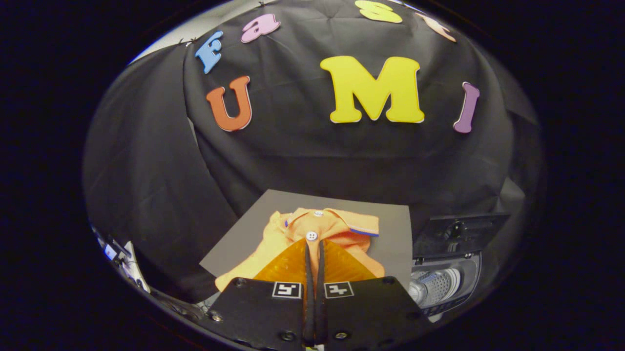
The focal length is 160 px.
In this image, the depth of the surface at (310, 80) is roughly 47.9 cm.
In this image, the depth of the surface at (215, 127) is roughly 68.1 cm.
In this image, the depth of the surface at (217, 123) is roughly 66.5 cm.
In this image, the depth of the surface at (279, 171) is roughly 78.3 cm.
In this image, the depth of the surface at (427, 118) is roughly 45.6 cm.
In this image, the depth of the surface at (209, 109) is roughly 61.7 cm.
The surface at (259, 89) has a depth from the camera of 53.3 cm.
